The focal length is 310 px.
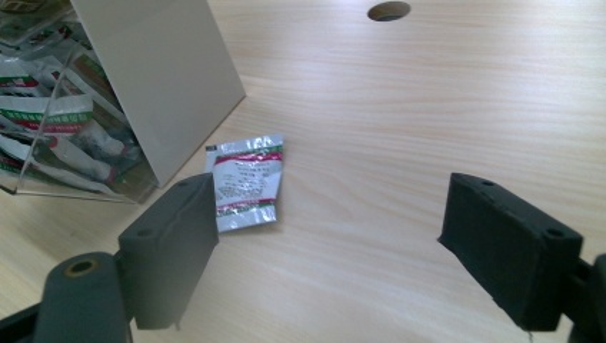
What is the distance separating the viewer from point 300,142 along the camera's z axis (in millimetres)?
257

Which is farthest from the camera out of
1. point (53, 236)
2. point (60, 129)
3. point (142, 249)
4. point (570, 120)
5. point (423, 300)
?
point (53, 236)

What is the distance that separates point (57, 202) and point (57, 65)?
0.146m

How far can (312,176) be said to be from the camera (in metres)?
0.232

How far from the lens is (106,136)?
0.215m

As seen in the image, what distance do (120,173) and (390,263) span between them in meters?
0.202

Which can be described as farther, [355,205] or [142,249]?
[355,205]

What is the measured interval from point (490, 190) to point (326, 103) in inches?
8.29

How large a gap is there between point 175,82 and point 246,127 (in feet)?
0.232

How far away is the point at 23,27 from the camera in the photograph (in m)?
0.181

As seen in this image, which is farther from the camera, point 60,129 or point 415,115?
point 415,115

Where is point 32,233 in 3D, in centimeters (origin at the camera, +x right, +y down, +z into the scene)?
(-22.8, 5.2, 26.0)

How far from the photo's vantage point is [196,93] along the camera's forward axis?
262 millimetres

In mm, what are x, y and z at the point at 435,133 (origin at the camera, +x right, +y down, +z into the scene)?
(100, -29, 231)

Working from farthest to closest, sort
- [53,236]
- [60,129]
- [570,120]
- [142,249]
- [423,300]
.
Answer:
[53,236], [570,120], [60,129], [423,300], [142,249]

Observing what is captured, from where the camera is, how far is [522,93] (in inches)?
9.29

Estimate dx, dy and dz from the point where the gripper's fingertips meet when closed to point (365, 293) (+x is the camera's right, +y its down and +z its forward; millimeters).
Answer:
(27, 60, 61)

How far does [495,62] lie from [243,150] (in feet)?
0.745

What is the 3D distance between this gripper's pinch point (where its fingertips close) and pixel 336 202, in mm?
103

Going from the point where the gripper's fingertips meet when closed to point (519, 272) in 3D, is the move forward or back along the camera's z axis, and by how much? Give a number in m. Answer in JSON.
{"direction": "back", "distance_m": 0.043}

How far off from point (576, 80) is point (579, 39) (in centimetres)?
5.5

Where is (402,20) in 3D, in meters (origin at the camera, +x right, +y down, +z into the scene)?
(0.109, -0.165, 0.336)

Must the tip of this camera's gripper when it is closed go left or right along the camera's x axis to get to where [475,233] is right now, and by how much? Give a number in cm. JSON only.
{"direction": "right", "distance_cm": 3.8}

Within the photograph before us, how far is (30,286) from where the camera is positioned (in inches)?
8.90

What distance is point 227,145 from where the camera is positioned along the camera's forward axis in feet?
0.856

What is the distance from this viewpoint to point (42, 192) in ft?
0.620

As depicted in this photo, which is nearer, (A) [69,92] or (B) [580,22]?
(A) [69,92]
